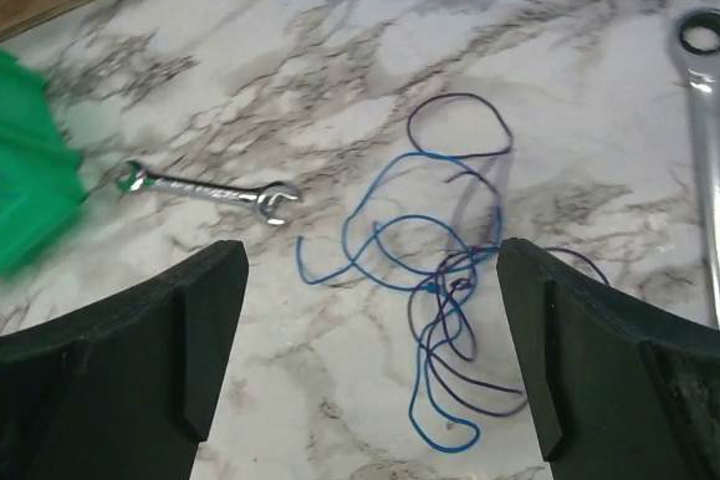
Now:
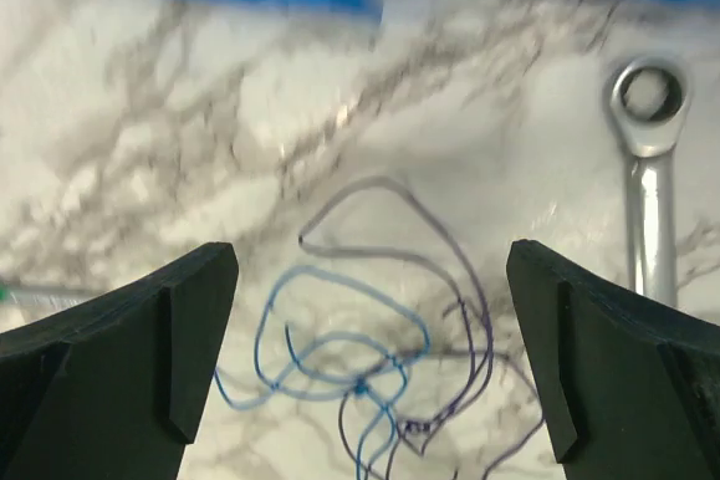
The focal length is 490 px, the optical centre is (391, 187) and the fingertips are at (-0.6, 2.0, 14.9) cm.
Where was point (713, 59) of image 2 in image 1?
out of view
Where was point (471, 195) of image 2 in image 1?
[551, 117]
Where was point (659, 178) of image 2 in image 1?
[716, 101]
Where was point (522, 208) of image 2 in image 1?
[596, 128]
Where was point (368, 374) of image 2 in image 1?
[440, 269]
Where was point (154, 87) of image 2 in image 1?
[319, 33]
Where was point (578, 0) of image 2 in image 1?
out of view
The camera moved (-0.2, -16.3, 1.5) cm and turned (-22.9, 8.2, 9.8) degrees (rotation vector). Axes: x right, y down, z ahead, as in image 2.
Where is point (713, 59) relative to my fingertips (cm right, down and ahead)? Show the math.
Same point in image 1: out of view, so can't triangulate
Depth by eye: about 20.6 cm
Right of the camera: about 13.7 cm
Down from the camera: about -5.5 cm
Offset = (right, down, depth) - fingertips = (13.7, -5.5, 20.6) - (-0.6, 2.0, 14.9) = (14.3, -7.5, 5.7) cm
Between the fingers? no
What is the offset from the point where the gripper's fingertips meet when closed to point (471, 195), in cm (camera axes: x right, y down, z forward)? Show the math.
Same point in image 1: (551, 117)
Lens distortion: small
Corrected for the turn = (551, 117) rotated by (22.9, -8.2, -9.8) degrees = (461, -125)
Shift in y = -125 - 195 = -320 px
Pixels from centre = -125 - 187 = -312 px
Depth = (focal length * move down - pixels from centre * move ahead) / shift = (490 * (-16.3) - (-312) * 1.5) / (-320) = (-7987 - (-468)) / (-320) = -7519 / (-320) = 23.5 cm
Right of the camera = (x - centre x) * depth / focal length = (471 - 391) * 23.5 / 490 = 3.8 cm
Down from the camera = (y - centre y) * depth / focal length = (195 - 187) * 23.5 / 490 = 0.4 cm
Offset = (right, down, depth) - fingertips = (3.8, 0.4, 23.5) - (-0.6, 2.0, 14.9) = (4.4, -1.6, 8.6) cm
Between the fingers? no
